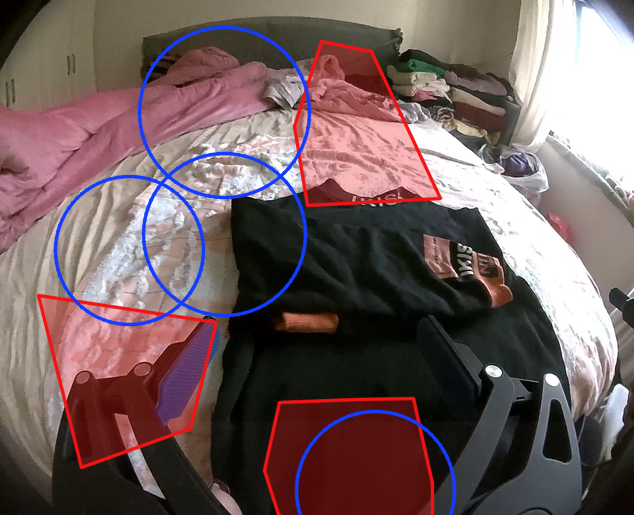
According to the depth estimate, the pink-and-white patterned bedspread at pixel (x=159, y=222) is 295mm from the camera.
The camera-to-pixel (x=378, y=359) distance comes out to 185mm.
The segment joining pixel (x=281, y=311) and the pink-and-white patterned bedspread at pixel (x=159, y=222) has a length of 239mm.
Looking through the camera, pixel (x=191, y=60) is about 1067mm away.
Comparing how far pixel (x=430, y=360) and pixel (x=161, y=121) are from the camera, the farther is pixel (x=161, y=121).
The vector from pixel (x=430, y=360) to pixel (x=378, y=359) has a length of 105mm.
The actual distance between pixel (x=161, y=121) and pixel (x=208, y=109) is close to 161mm.
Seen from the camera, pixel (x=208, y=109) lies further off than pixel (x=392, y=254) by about 370mm.
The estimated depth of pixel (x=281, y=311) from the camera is 193mm.
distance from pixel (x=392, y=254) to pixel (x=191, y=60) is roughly 1749mm
